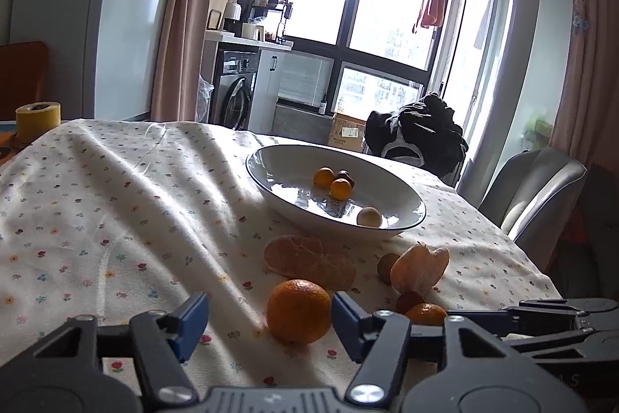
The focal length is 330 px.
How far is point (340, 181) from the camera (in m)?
0.376
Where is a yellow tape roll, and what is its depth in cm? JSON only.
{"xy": [36, 120], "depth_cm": 39.0}
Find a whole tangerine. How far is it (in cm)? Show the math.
Pixel: (298, 312)
Endpoints: (298, 279), (298, 344)
Apparent span = 344 - 279 = 65 px
Real span: about 3.9 cm
Depth = focal length * real span / apparent span = 330 * 3.9 / 65 = 19.8 cm
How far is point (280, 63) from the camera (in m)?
2.529
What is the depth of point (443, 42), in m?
2.046
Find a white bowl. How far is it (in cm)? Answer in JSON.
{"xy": [283, 171], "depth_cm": 40.0}
